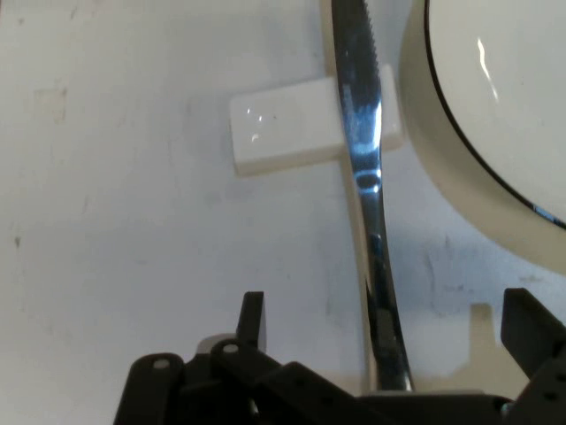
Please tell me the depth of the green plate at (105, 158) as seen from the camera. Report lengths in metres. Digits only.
not in view
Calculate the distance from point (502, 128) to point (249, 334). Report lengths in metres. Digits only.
0.136
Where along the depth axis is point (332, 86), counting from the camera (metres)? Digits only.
0.230
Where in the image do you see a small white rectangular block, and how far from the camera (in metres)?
(285, 126), 0.231 m
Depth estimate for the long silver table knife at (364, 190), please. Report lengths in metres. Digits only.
0.228
